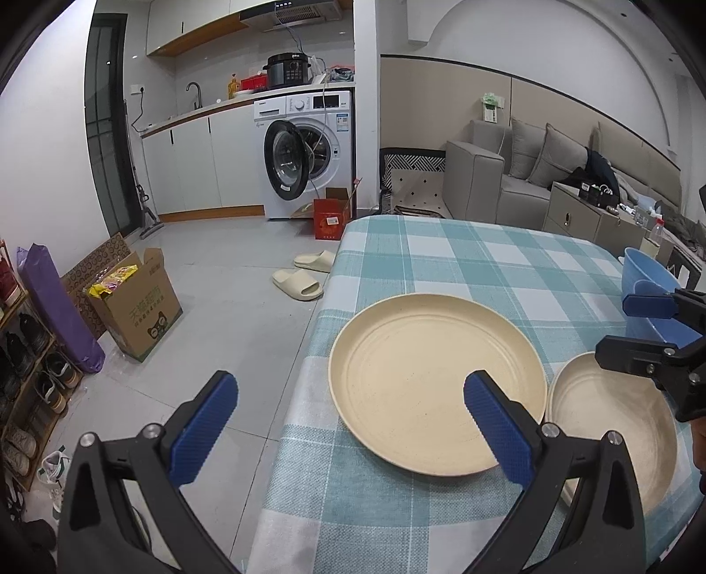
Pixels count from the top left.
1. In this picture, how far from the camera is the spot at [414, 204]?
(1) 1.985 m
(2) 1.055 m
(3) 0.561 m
(1) 1.985 m
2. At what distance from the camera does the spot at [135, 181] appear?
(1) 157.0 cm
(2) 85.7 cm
(1) 157.0 cm
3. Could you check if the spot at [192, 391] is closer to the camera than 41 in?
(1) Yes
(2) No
(1) Yes
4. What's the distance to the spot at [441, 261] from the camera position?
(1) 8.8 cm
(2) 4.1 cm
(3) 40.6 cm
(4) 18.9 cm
(3) 40.6 cm
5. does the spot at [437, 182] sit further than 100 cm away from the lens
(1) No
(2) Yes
(2) Yes
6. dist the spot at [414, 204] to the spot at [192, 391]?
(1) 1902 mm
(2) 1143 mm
(1) 1902 mm
